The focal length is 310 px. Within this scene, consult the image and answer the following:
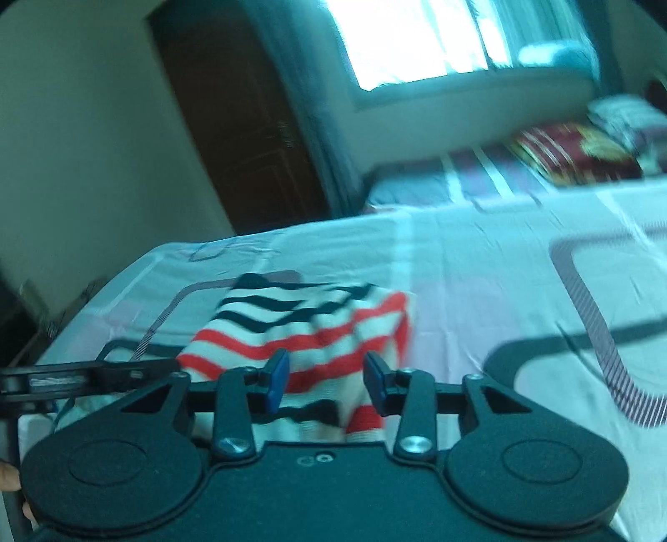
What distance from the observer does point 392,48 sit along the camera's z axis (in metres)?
1.455

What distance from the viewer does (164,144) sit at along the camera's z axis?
1.719 m

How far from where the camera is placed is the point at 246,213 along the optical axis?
2.210 metres

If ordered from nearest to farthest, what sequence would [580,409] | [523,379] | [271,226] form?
1. [580,409]
2. [523,379]
3. [271,226]

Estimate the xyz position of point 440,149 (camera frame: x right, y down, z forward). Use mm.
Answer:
(657, -783, 1601)

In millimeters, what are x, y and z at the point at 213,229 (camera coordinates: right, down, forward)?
(-846, -406, 2172)

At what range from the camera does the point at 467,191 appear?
1.139 metres

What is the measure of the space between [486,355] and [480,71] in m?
1.794

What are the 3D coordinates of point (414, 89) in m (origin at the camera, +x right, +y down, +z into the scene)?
(0.485, -1.094, 1.448)

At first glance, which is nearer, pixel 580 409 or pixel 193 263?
pixel 580 409

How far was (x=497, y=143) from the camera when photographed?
1.465 meters

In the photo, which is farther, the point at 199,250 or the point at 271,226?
the point at 271,226

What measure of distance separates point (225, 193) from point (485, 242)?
213.3 centimetres

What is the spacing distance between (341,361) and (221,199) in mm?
2252

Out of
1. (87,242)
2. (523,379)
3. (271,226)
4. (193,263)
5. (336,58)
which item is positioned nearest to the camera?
(523,379)

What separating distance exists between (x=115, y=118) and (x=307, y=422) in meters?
2.037

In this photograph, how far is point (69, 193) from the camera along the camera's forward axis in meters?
1.146

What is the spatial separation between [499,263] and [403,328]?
0.147 meters

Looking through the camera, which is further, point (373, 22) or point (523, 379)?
point (373, 22)

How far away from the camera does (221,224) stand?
2.234 m

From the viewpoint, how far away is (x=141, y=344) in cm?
40.6

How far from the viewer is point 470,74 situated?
1.304 metres

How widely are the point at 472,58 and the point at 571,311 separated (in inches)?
74.59
